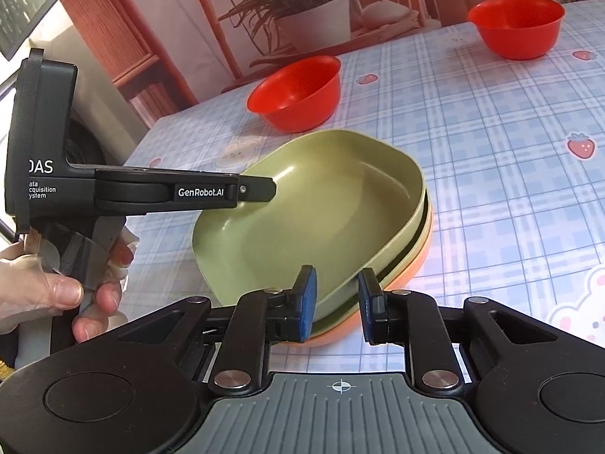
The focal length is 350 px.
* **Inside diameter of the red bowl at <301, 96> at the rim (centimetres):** 10.5
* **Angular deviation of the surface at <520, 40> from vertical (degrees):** 23
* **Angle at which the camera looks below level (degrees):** 42
